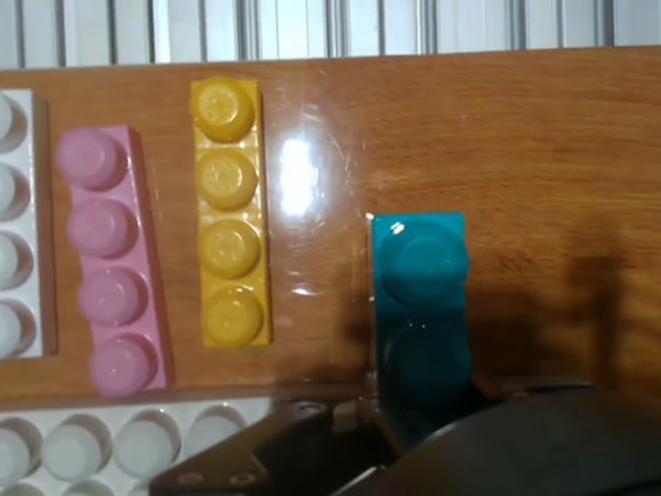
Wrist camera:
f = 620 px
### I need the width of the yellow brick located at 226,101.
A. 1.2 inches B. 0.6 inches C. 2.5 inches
A. 1.2 inches

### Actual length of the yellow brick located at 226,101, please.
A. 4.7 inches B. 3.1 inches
A. 4.7 inches

